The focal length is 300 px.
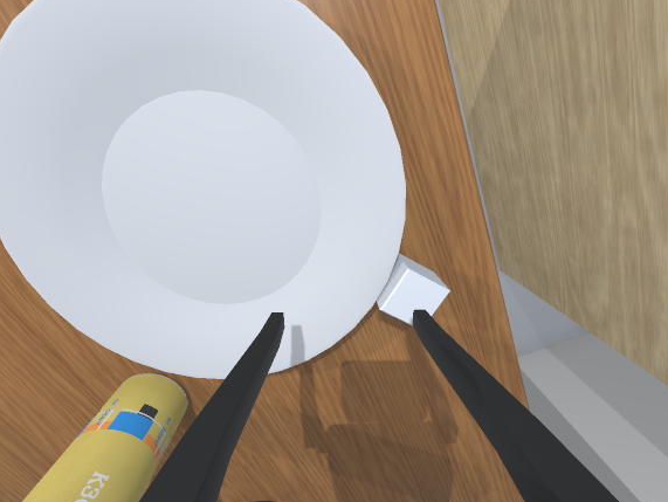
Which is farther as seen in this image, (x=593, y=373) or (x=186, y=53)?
(x=593, y=373)

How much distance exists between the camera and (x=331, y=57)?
0.151m

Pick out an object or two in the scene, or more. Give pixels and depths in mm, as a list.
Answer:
- cube (411, 290): 182 mm
- plate (190, 167): 181 mm
- can (104, 465): 165 mm

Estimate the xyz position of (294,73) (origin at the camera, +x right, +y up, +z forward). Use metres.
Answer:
(-0.021, 0.094, 0.158)

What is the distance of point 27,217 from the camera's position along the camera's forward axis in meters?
0.173

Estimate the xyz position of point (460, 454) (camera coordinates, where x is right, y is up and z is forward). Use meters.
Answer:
(0.120, -0.193, 0.277)

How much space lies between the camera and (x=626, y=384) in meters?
0.953

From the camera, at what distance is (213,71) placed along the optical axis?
0.162 metres

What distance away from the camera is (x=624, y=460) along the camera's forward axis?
2.586 feet

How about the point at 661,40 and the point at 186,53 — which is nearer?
the point at 186,53

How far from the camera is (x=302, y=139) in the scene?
0.580 ft

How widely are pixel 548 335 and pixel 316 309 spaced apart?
1333 mm

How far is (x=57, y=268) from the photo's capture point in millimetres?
185

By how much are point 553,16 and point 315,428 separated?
0.702 metres

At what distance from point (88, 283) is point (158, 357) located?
0.215 ft

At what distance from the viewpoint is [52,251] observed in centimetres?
18.2

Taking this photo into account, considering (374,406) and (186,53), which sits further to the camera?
(374,406)

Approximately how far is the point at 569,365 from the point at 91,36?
4.786ft
